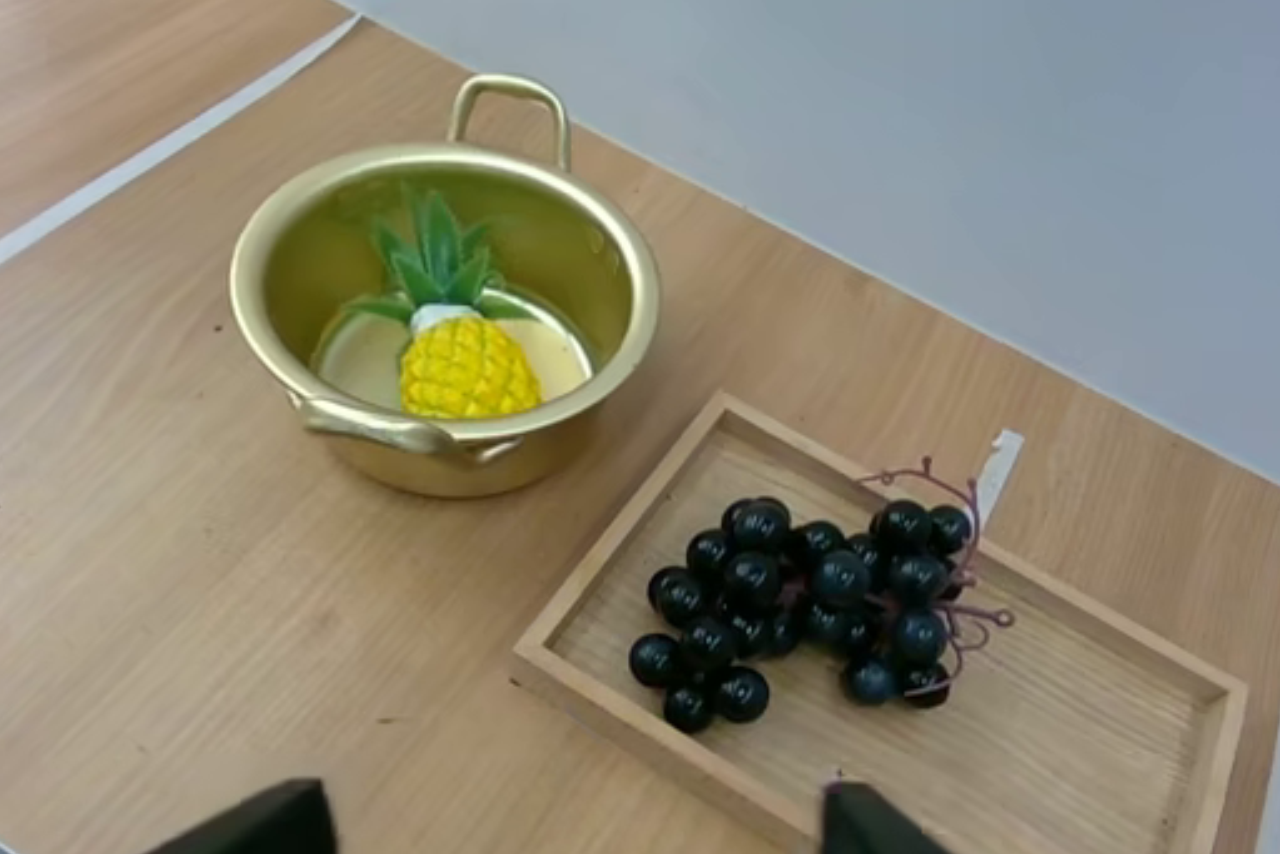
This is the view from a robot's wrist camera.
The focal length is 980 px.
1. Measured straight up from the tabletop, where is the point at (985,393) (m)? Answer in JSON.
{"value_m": 0.000}
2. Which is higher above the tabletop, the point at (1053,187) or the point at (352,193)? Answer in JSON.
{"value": "point at (1053,187)"}
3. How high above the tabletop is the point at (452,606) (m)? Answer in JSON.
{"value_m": 0.000}
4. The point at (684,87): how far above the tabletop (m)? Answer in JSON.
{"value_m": 0.050}
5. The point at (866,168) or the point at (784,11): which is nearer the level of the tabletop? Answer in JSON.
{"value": "point at (866,168)"}
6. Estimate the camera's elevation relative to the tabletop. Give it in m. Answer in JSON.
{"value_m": 0.350}
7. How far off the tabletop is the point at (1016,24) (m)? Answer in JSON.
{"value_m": 0.148}
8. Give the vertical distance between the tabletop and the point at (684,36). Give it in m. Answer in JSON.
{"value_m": 0.076}
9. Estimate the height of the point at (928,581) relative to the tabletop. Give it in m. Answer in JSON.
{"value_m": 0.055}
